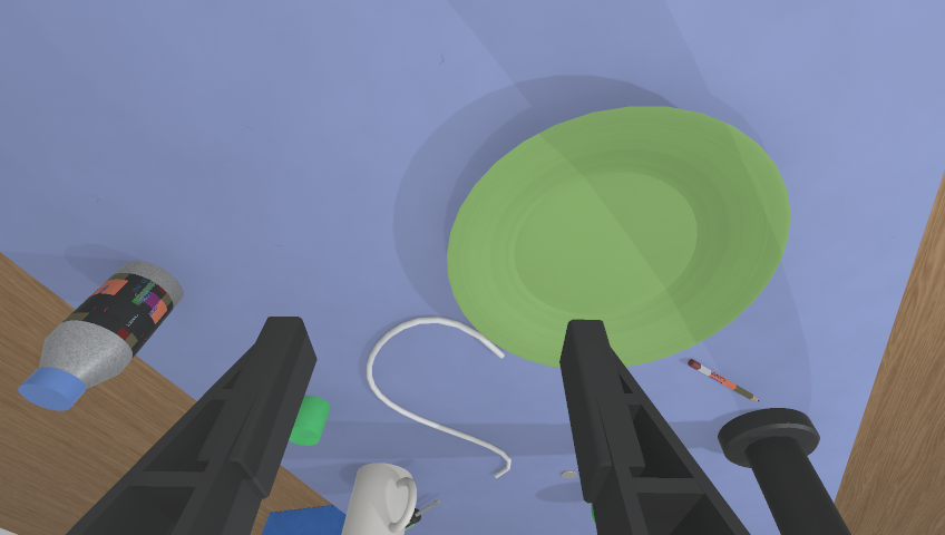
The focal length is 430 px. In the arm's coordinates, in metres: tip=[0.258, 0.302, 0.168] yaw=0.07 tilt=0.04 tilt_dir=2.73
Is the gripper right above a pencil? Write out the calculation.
Pencil: pixel (721, 379)
Going straight down, the gripper lands at: (471, 104)
Offset right in the image ~ 0.233 m
Offset up in the image ~ -0.246 m
Image right, in the arm's axes = (cos(yaw), sin(yaw)) = (cos(0.07), sin(0.07)) = (0.998, 0.070)
Image up, in the arm's axes = (-sin(yaw), cos(yaw)) = (-0.070, 0.998)
Move = offset right * image right + offset up * image up = 0.233 * (0.998, 0.070) + (-0.246) * (-0.070, 0.998) = (0.250, -0.229) m
Goal = tip + move = (0.258, 0.302) + (0.250, -0.229) = (0.508, 0.073) m
Length of the move = sqrt(0.250**2 + (-0.229)**2) = 0.339 m
Lined up (within 0.02 m)? 0.339 >= 0.02, so no
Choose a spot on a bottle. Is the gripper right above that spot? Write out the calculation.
Bottle: pixel (101, 334)
Going straight down, the gripper lands at: (471, 104)
Offset right in the image ~ -0.253 m
Offset up in the image ~ -0.138 m
Image right, in the arm's axes = (cos(yaw), sin(yaw)) = (cos(0.07), sin(0.07)) = (0.998, 0.070)
Image up, in the arm's axes = (-sin(yaw), cos(yaw)) = (-0.070, 0.998)
Move = offset right * image right + offset up * image up = -0.253 * (0.998, 0.070) + (-0.138) * (-0.070, 0.998) = (-0.243, -0.155) m
Goal = tip + move = (0.258, 0.302) + (-0.243, -0.155) = (0.015, 0.147) m
Length of the move = sqrt((-0.243)**2 + (-0.155)**2) = 0.288 m
Lined up (within 0.02 m)? 0.288 >= 0.02, so no
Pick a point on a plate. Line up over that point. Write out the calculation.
Plate: pixel (620, 234)
Going straight down, the gripper lands at: (471, 104)
Offset right in the image ~ 0.106 m
Offset up in the image ~ -0.088 m
Image right, in the arm's axes = (cos(yaw), sin(yaw)) = (cos(0.07), sin(0.07)) = (0.998, 0.070)
Image up, in the arm's axes = (-sin(yaw), cos(yaw)) = (-0.070, 0.998)
Move = offset right * image right + offset up * image up = 0.106 * (0.998, 0.070) + (-0.088) * (-0.070, 0.998) = (0.112, -0.080) m
Goal = tip + move = (0.258, 0.302) + (0.112, -0.080) = (0.370, 0.222) m
Length of the move = sqrt(0.112**2 + (-0.080)**2) = 0.138 m
Already lined up (within 0.02 m)? 0.138 >= 0.02, so no
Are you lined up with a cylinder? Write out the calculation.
Cylinder: pixel (310, 421)
Going straight down, the gripper lands at: (471, 104)
Offset right in the image ~ -0.163 m
Offset up in the image ~ -0.313 m
Image right, in the arm's axes = (cos(yaw), sin(yaw)) = (cos(0.07), sin(0.07)) = (0.998, 0.070)
Image up, in the arm's axes = (-sin(yaw), cos(yaw)) = (-0.070, 0.998)
Move = offset right * image right + offset up * image up = -0.163 * (0.998, 0.070) + (-0.313) * (-0.070, 0.998) = (-0.141, -0.324) m
Goal = tip + move = (0.258, 0.302) + (-0.141, -0.324) = (0.117, -0.022) m
Length of the move = sqrt((-0.141)**2 + (-0.324)**2) = 0.353 m
Lined up (within 0.02 m)? 0.353 >= 0.02, so no
